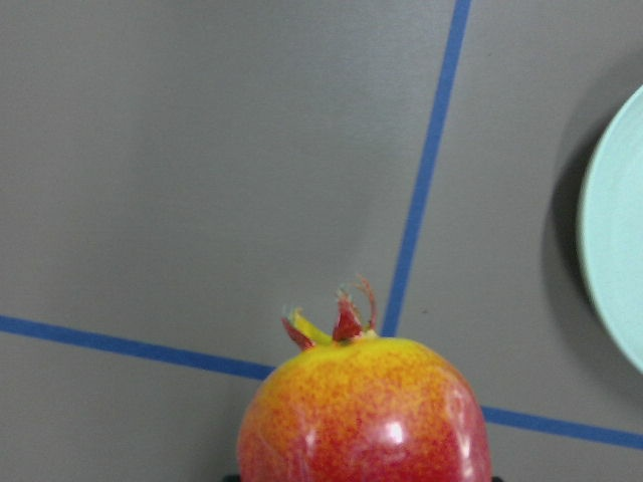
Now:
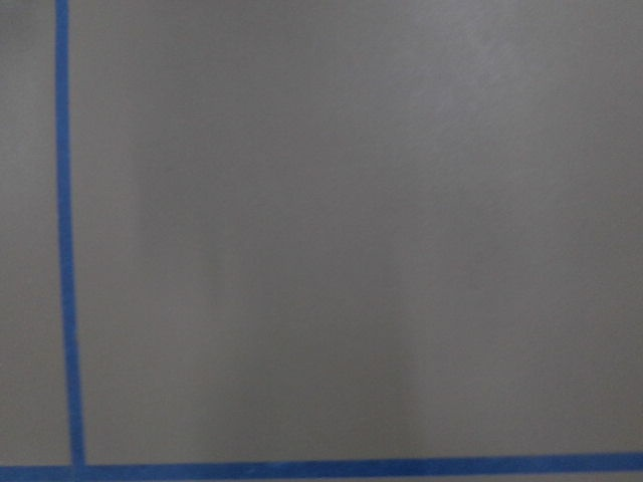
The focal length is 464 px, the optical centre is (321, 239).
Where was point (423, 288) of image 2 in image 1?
[128, 188]
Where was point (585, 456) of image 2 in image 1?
[215, 355]
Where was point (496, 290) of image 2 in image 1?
[188, 206]
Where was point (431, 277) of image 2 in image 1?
[137, 180]
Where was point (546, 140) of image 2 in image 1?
[270, 92]
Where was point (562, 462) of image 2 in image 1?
[196, 356]
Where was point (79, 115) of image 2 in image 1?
out of view
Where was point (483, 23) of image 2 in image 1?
out of view
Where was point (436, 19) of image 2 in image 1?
out of view
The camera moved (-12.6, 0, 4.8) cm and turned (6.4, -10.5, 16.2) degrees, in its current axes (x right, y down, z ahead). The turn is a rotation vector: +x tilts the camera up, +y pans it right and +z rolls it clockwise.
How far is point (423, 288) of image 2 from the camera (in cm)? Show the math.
Match in image 1: (128, 188)
Lens distortion: small
Without the rotation = (128, 188) rotated by (-6.4, 10.5, -16.2) degrees = (222, 282)
Disparity in x = 222 - 423 = -201 px
Pixels from centre = 222 - 321 = -99 px
Depth = (focal length * move right - pixels from centre * move ahead) / disparity = (464 * (-12.6) - (-99) * 4.8) / (-201) = (-5846.4 - (-475.2)) / (-201) = -5371.2 / (-201) = 26.7 cm
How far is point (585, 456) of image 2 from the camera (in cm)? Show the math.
Match in image 1: (215, 355)
Lens distortion: small
Without the rotation = (215, 355) rotated by (-6.4, 10.5, -16.2) degrees = (343, 422)
Disparity in x = 343 - 585 = -242 px
Pixels from centre = 343 - 321 = 22 px
Depth = (focal length * move right - pixels from centre * move ahead) / disparity = (464 * (-12.6) - 22 * 4.8) / (-242) = (-5846.4 - 105.6) / (-242) = -5952 / (-242) = 24.6 cm
